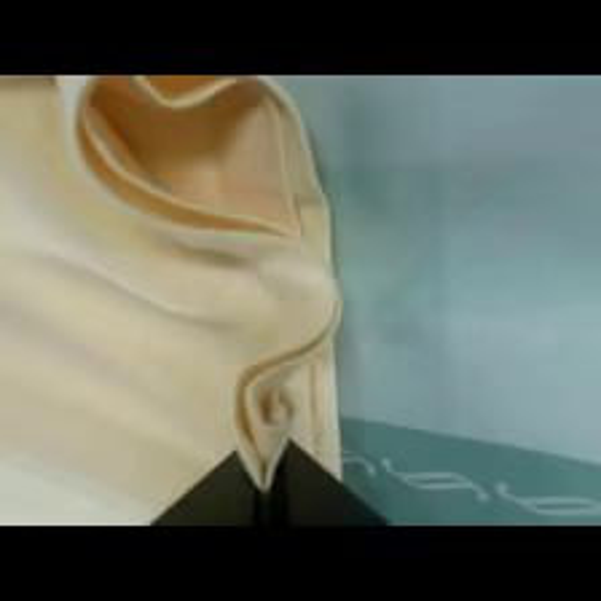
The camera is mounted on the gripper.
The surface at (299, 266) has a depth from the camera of 182 mm.
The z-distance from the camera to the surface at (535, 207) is 146 mm.
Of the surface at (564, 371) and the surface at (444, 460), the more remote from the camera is the surface at (444, 460).
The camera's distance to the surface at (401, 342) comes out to 184 mm.
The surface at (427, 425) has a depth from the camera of 195 mm.
